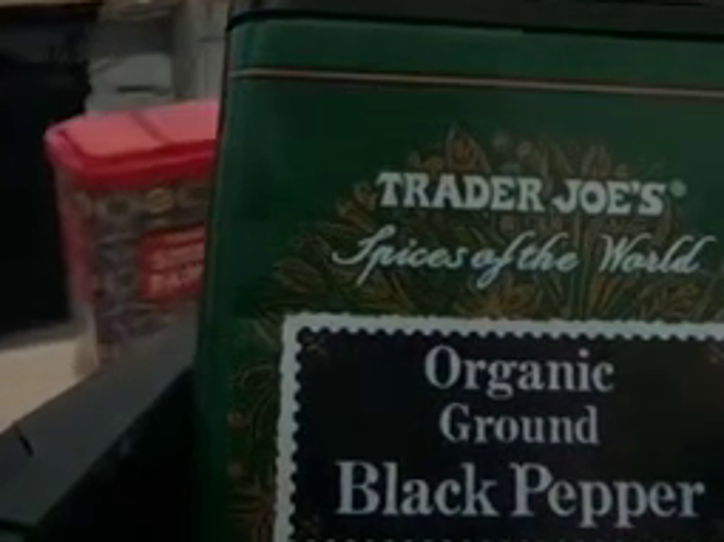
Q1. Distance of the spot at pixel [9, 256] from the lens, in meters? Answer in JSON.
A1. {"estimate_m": 2.118}

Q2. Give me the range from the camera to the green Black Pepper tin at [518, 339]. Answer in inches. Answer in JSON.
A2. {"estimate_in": 3.3}

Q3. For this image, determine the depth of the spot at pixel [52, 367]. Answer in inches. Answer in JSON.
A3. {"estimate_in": 12.2}

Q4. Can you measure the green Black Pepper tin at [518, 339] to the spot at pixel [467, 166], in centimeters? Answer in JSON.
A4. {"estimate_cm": 1.7}

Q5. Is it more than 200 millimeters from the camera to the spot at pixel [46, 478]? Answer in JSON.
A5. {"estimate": false}

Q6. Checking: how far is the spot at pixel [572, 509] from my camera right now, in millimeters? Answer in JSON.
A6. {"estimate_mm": 81}

